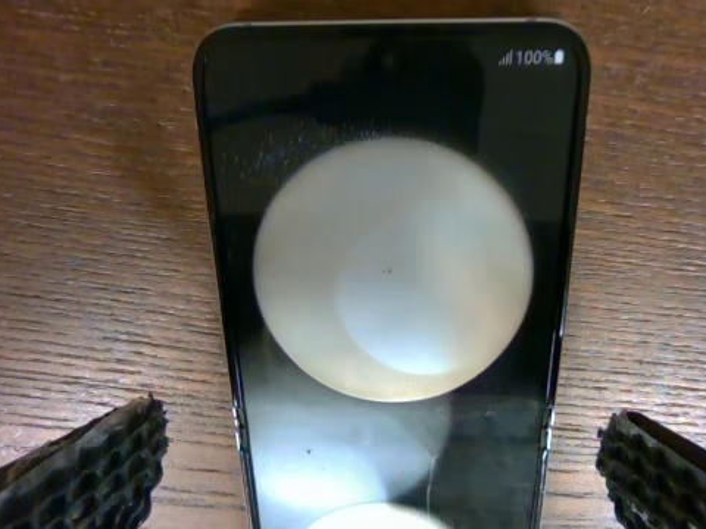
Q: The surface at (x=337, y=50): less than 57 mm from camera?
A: No.
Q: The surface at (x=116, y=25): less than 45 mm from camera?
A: No.
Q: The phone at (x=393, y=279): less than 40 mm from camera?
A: No.
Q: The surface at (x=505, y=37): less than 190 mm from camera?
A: Yes.
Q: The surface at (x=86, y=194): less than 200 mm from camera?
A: Yes.
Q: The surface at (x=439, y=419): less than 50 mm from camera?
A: No.
